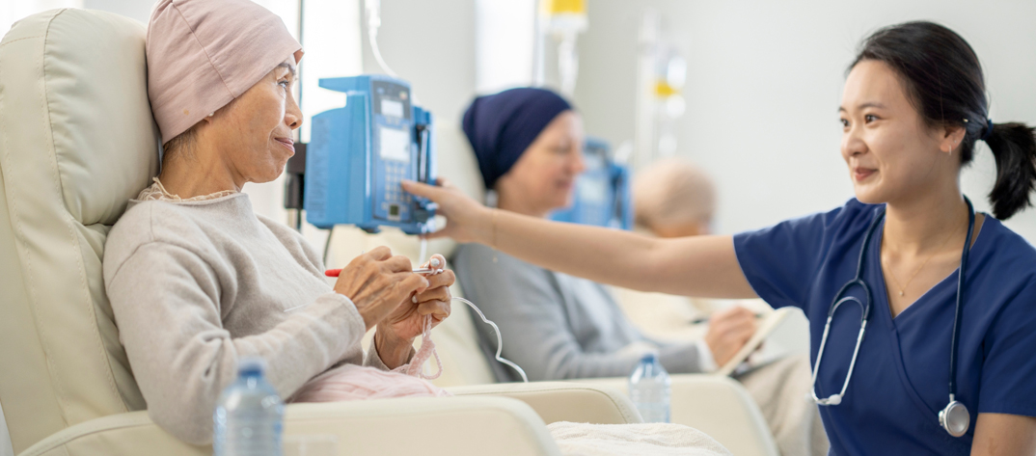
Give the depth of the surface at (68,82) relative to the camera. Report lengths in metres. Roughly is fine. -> roughly 1.3 m
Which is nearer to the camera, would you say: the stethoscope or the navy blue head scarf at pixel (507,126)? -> the stethoscope
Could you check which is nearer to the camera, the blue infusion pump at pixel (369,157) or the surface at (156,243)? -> the surface at (156,243)
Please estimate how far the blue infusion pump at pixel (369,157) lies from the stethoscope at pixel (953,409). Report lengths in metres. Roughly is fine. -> roughly 0.8 m
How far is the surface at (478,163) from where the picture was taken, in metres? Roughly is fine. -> roughly 2.3 m
